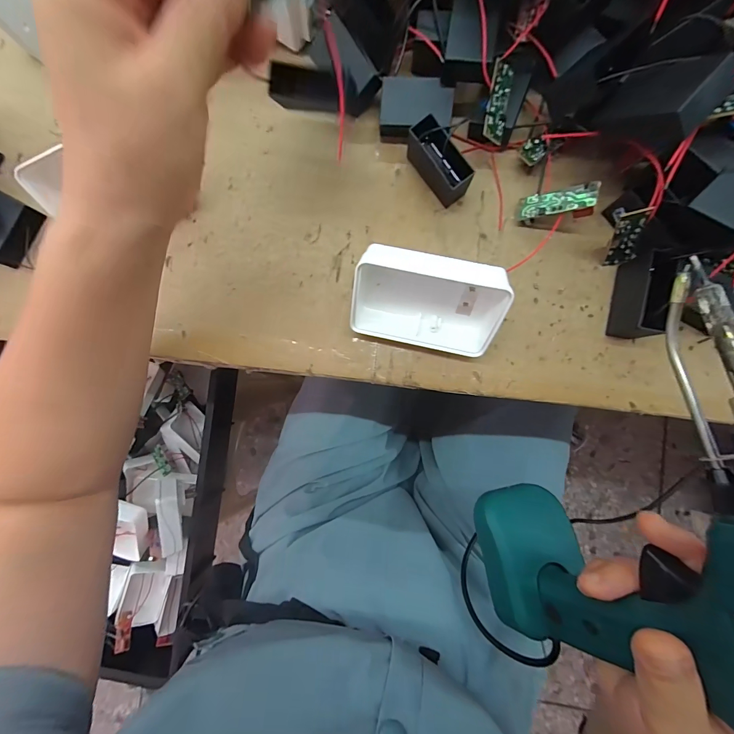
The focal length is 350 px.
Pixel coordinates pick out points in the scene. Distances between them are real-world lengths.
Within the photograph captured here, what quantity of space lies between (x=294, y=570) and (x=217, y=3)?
0.398 meters

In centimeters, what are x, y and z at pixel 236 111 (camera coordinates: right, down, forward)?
(-9.8, -19.1, 25.9)

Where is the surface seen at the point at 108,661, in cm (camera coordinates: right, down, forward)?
(-33.8, 38.5, 42.4)

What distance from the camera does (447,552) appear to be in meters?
0.396

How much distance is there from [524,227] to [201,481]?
18.50 inches

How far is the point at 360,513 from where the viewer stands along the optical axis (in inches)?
15.52

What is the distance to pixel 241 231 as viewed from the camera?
0.837 ft

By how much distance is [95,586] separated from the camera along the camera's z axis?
196mm

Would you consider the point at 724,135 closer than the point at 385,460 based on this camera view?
Yes

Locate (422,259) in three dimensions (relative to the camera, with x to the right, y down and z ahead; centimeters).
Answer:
(3.3, -6.4, 21.0)

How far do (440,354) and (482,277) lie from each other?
0.061 meters

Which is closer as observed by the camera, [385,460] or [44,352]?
[44,352]

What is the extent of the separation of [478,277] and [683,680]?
0.655ft

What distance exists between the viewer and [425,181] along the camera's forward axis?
0.252 m

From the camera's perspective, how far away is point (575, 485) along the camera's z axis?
1.025 m

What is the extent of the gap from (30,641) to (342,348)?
0.763 feet

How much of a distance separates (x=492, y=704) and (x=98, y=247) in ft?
1.385

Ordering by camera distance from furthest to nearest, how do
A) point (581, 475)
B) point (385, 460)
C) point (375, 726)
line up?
point (581, 475) > point (385, 460) > point (375, 726)

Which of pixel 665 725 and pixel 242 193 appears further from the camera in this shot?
pixel 242 193

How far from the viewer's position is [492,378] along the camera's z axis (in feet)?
0.795

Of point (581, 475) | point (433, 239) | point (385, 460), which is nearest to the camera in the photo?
point (433, 239)

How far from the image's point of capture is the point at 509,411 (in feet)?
1.373

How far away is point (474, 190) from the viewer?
0.251 meters
